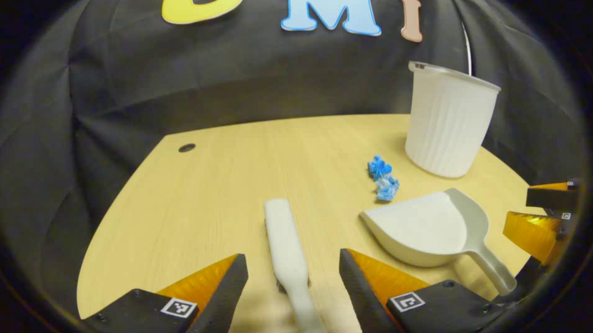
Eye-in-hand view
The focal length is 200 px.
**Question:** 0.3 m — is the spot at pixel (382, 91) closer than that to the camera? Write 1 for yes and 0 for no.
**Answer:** 0

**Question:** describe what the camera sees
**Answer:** A gripper's fingers face a wooden table with a long brush-like tool, a dustpan, a ribbed bin and two small crumpled pieces, with a dark cloth behind.

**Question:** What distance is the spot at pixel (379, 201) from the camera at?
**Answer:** 0.346 m.

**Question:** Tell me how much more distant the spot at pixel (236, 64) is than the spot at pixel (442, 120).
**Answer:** The spot at pixel (236, 64) sits 0.228 m further back.

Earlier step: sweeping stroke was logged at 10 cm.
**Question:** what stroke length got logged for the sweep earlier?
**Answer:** 10 cm

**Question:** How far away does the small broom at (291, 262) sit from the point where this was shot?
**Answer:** I'd say 0.194 m.

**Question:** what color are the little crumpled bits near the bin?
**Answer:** light blue

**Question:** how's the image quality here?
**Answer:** Brightly lit and a bit soft, with fisheye distortion and dark corners.

